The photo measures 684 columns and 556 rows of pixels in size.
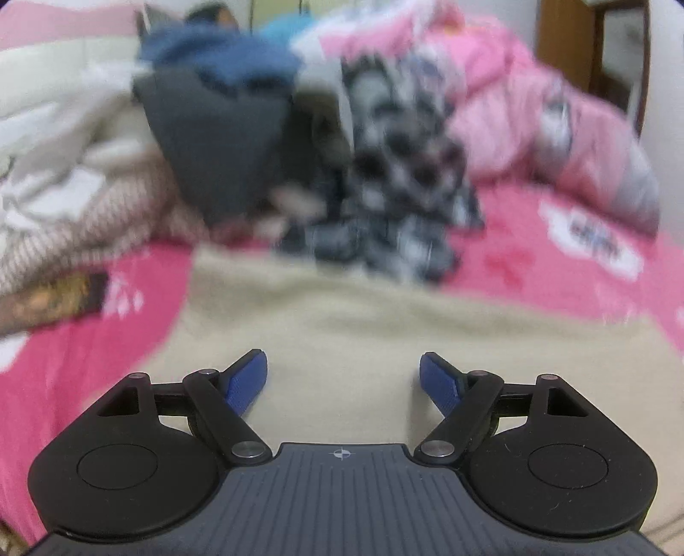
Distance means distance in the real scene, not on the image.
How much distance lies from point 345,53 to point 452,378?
67.5 centimetres

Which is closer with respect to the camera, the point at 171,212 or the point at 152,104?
the point at 152,104

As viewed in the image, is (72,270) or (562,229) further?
(562,229)

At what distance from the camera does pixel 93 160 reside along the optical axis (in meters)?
0.272

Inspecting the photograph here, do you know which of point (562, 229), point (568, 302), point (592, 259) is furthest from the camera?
point (562, 229)

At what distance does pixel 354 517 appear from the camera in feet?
0.149

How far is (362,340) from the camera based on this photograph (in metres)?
0.189

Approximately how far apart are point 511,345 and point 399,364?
91 mm

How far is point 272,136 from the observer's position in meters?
0.307

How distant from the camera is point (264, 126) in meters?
0.302

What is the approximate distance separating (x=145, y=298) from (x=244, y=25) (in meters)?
2.233

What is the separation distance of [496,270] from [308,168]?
24.9 cm

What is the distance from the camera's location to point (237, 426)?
0.070 meters

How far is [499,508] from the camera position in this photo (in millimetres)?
43

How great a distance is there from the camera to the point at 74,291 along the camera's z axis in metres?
0.238

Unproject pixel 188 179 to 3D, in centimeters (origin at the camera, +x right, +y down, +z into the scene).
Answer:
(-15.0, -10.0, 27.6)

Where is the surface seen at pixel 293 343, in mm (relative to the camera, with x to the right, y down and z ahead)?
(-29, 35, 182)

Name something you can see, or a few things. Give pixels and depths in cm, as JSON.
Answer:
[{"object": "pink quilt", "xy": [535, 107], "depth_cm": 56.9}, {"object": "striped knit", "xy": [107, 214], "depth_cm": 26.7}, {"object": "beige garment", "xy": [342, 308], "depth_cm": 20.2}, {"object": "pink bedsheet", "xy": [535, 274], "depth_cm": 35.0}]
